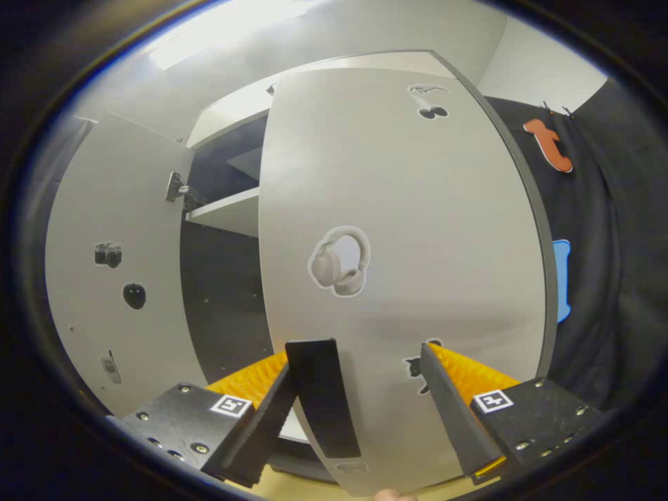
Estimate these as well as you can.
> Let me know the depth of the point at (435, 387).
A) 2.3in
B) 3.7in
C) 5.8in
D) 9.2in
B) 3.7in
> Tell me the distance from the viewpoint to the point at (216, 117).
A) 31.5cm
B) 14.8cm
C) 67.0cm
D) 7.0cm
A) 31.5cm
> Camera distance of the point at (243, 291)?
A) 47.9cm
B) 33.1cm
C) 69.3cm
A) 47.9cm
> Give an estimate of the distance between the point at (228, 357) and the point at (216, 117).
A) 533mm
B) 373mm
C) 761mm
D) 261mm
A) 533mm
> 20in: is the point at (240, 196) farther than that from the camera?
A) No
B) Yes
A) No
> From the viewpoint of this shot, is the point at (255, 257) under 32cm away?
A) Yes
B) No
B) No
